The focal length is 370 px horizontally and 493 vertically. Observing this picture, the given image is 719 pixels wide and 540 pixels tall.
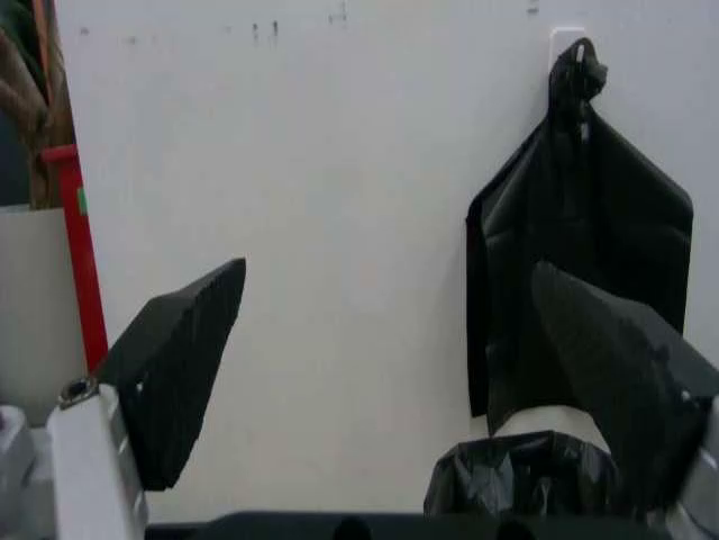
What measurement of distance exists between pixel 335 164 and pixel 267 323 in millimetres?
229

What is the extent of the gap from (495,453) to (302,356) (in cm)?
33.5

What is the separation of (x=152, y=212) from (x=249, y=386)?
274 millimetres

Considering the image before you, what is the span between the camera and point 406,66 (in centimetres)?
54.6

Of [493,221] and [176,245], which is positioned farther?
[176,245]

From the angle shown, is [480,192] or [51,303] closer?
[480,192]

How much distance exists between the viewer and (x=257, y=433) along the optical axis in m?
0.65

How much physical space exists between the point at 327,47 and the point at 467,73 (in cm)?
21.3

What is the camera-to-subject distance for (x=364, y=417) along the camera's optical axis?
633 millimetres

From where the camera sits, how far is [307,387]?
63.1cm

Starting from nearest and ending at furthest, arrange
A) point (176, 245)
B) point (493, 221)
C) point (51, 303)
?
point (493, 221), point (176, 245), point (51, 303)

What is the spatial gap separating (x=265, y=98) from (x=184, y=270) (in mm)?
254

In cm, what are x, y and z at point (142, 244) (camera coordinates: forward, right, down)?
(60.9, -36.3, -3.5)

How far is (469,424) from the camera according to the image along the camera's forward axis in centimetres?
62.2

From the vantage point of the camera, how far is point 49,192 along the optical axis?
86.0 cm

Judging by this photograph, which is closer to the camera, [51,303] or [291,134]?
[291,134]

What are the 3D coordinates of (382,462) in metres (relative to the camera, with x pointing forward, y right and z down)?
(0.643, 0.044, 0.252)

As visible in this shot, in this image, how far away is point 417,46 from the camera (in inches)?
21.30

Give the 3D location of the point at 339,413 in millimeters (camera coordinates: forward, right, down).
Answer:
(634, -31, 184)

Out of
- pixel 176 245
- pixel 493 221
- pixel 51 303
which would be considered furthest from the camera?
pixel 51 303

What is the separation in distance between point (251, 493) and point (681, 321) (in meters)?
0.71

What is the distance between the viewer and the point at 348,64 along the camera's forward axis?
0.55m

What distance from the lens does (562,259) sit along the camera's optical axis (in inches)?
21.35
